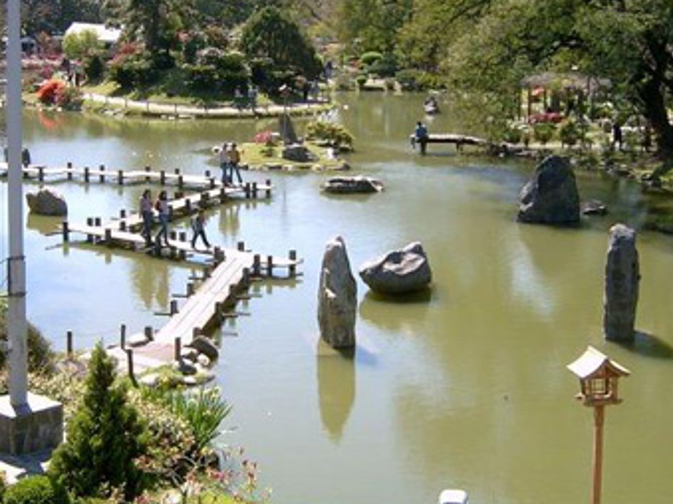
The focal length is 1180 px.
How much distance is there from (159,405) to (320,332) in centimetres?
676

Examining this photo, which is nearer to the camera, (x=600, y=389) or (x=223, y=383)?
(x=600, y=389)

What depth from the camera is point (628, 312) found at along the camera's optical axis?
2157 cm

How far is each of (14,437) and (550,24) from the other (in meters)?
27.2

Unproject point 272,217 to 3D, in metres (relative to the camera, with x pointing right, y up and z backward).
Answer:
(-1.78, 0.97, -32.97)

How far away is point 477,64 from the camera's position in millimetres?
37500

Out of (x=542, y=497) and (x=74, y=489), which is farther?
(x=542, y=497)

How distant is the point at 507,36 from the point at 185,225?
12.2 metres

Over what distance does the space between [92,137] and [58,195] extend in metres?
17.7

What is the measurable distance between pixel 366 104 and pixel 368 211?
33315 millimetres

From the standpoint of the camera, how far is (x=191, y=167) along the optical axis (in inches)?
1646

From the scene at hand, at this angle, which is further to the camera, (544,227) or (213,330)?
(544,227)

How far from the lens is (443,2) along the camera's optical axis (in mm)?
42890

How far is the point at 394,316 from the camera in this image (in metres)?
23.3

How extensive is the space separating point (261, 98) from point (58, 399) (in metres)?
49.4

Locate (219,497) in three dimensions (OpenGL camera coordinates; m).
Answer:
(-1.35, -2.83, -13.62)

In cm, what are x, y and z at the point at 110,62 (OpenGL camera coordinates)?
(-1376, 1153, -7078)

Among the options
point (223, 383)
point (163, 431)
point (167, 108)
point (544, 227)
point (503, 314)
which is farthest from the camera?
point (167, 108)

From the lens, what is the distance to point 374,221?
106 feet

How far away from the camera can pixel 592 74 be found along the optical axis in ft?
125

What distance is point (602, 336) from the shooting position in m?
22.1

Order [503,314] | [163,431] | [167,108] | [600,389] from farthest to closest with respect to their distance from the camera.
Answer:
[167,108], [503,314], [163,431], [600,389]

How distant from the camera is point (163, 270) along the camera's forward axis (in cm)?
2678
